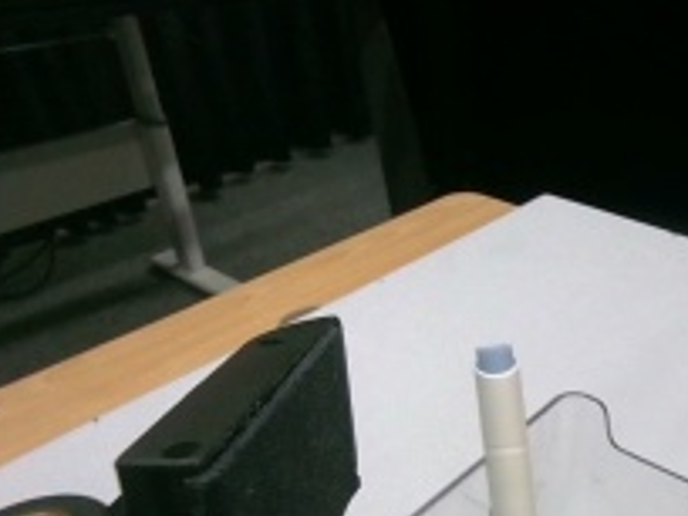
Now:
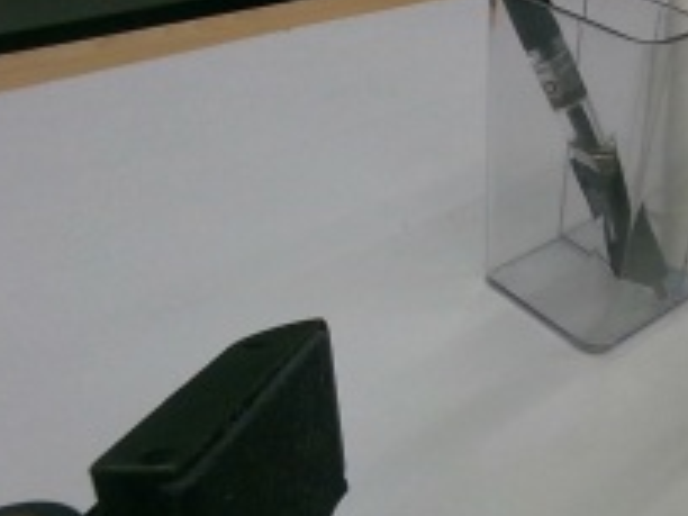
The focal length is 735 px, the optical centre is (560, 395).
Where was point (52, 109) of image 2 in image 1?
out of view
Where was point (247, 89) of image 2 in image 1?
out of view
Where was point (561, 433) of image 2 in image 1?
out of view
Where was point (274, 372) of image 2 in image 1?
on the gripper
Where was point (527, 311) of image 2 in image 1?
out of view
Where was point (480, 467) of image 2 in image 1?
out of view
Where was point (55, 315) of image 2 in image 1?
out of view
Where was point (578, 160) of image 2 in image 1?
out of view
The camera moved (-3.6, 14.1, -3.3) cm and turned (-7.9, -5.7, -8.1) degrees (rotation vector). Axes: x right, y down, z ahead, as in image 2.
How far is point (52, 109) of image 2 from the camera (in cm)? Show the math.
Same point in image 1: out of view, so can't triangulate
Depth by eye ≈ 34.1 cm
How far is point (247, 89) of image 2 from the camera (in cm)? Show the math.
Same point in image 1: out of view, so can't triangulate
Depth by eye ≈ 37.3 cm
